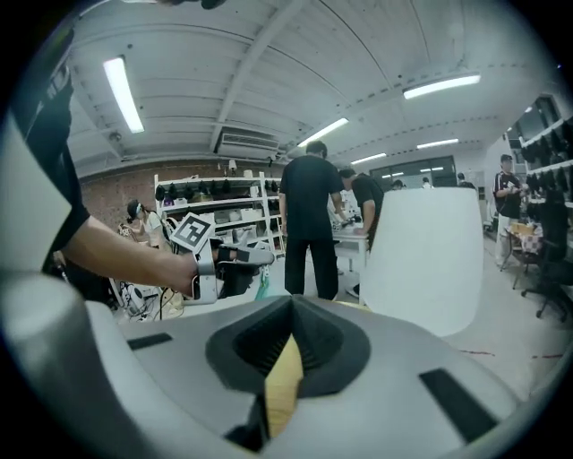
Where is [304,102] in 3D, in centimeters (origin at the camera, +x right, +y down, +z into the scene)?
(25.5, -220.3, 185.8)

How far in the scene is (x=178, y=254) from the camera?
0.190 m

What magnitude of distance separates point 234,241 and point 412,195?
107.18 inches

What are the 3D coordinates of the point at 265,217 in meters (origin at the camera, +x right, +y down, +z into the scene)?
(-0.545, -0.240, 2.928)

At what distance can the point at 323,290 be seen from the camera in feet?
3.878

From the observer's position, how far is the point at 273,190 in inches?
120.17

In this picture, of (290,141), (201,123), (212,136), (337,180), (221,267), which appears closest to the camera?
(221,267)

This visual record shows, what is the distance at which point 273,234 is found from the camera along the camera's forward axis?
307.2 centimetres

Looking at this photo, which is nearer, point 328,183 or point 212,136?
point 328,183

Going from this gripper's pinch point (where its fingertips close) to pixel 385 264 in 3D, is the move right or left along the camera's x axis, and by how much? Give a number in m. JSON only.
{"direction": "right", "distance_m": 0.138}

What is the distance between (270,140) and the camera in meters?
2.729

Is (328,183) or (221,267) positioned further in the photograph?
(328,183)

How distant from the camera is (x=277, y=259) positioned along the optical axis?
3.092 m

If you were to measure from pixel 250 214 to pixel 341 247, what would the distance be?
1.948 metres

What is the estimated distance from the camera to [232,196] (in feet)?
8.664

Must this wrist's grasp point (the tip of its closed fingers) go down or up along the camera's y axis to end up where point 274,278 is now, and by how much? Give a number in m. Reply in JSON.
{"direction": "down", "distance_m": 0.812}

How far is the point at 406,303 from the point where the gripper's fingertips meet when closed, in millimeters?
150

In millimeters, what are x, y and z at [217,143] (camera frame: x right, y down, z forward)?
(-1637, -1889, 2521)

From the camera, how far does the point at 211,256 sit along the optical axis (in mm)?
190

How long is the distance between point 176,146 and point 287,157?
111.83 inches

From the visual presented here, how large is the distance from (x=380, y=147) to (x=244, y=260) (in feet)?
17.190

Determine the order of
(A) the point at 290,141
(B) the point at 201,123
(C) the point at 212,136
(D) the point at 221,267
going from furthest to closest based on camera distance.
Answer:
(A) the point at 290,141, (C) the point at 212,136, (B) the point at 201,123, (D) the point at 221,267

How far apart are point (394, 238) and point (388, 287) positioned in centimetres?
6.6

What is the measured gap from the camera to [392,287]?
141 mm

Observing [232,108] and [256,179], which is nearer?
[232,108]

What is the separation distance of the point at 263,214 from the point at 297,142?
2.051 meters

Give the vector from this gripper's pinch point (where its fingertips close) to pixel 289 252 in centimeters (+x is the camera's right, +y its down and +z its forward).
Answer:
(0.1, 17.3, 115.0)
